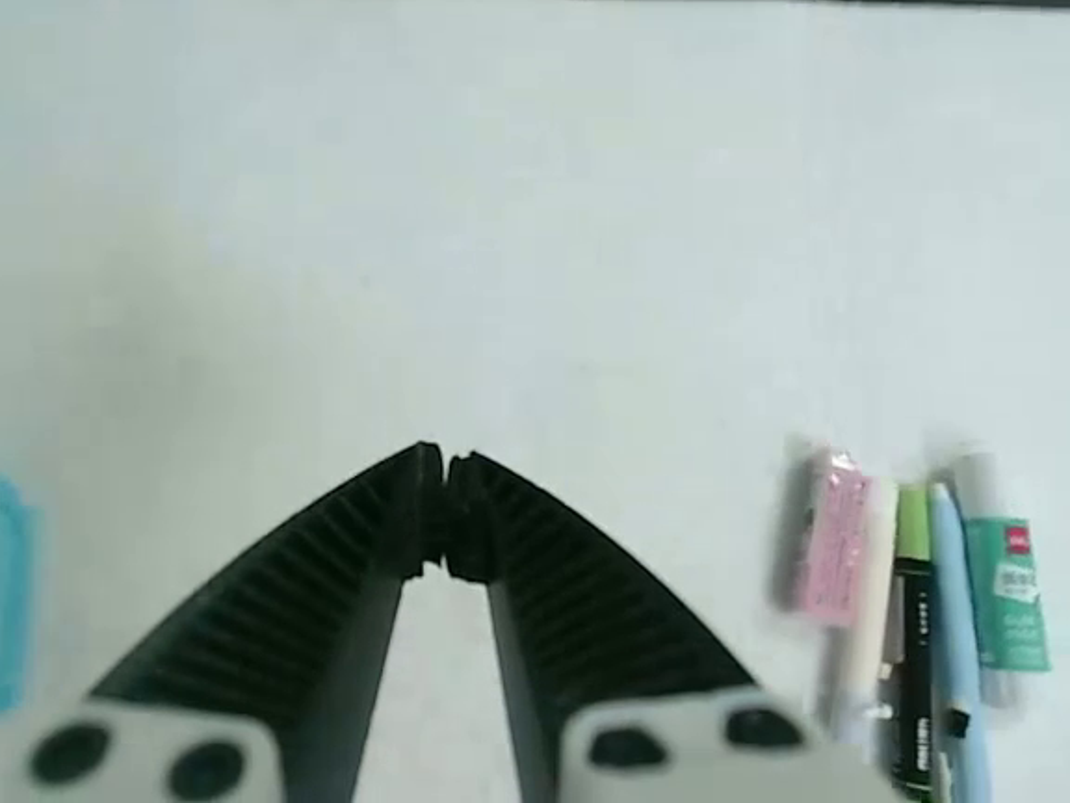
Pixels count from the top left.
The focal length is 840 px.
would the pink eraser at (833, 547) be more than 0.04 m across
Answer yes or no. no
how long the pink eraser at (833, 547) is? Around 62 mm long.
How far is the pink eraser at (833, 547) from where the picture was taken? Roughly 296 mm.
